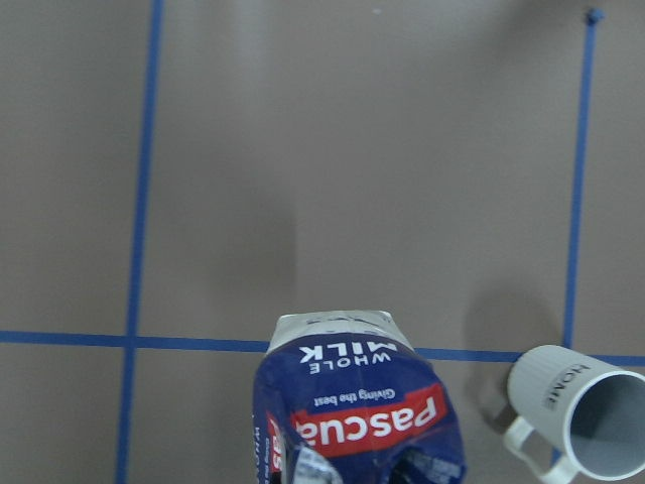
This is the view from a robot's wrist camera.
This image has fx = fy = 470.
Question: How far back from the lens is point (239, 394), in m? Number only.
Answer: 0.417

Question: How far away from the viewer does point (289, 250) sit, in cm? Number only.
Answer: 41.8

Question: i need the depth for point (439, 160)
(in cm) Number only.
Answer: 42.9

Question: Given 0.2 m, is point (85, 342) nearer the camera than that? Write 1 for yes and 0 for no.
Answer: 0

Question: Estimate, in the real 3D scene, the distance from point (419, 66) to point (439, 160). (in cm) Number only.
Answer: 8.7

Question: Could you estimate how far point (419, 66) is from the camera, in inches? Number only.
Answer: 16.7

